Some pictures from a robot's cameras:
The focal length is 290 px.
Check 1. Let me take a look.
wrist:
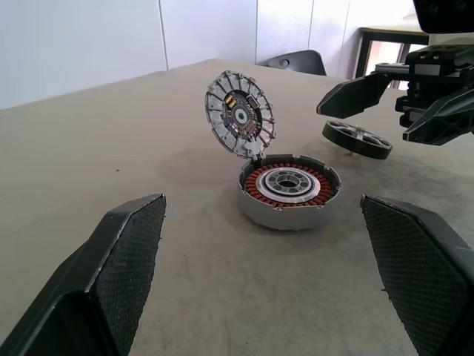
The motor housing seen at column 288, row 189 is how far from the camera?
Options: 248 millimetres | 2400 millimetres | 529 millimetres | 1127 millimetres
248 millimetres
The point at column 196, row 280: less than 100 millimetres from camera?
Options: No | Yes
No
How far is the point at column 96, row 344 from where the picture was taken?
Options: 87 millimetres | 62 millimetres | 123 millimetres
62 millimetres
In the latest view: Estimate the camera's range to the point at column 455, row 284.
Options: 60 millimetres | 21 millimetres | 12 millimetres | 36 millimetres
60 millimetres
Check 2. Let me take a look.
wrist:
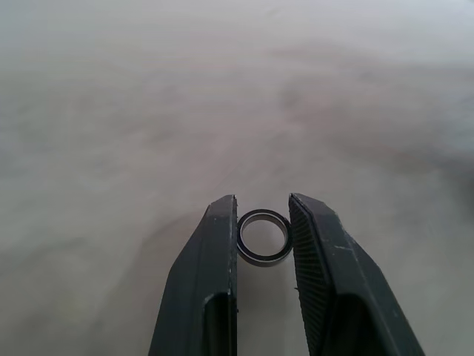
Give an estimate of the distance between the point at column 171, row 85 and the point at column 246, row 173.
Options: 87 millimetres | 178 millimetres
87 millimetres
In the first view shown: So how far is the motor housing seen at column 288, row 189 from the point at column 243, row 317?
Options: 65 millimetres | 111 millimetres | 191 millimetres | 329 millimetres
111 millimetres
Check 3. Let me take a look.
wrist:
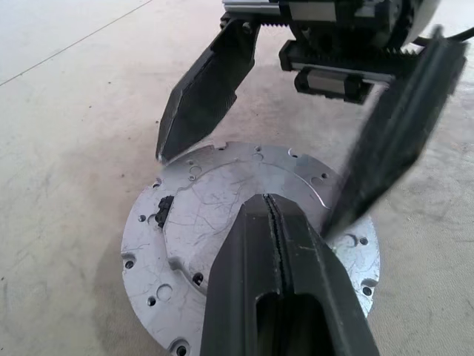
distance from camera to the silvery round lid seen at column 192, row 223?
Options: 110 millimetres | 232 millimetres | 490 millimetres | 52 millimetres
110 millimetres
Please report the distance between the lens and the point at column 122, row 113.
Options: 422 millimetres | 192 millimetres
192 millimetres
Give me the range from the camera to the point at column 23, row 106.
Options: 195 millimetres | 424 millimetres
195 millimetres
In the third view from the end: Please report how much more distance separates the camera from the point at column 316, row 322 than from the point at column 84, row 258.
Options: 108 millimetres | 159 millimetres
108 millimetres
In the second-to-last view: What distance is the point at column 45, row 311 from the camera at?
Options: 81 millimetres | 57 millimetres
81 millimetres
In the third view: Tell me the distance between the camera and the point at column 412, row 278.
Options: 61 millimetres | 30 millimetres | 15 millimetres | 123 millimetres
123 millimetres
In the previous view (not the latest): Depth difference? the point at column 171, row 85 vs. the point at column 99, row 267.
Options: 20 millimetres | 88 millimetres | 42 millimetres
88 millimetres
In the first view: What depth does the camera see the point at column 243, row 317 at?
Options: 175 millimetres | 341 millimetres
175 millimetres
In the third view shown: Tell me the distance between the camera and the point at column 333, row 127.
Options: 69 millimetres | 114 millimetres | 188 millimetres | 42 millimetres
188 millimetres
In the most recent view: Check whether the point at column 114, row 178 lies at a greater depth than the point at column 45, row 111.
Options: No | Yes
No
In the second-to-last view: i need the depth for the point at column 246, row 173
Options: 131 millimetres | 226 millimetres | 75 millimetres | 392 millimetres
131 millimetres
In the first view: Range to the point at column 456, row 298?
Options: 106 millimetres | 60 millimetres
60 millimetres
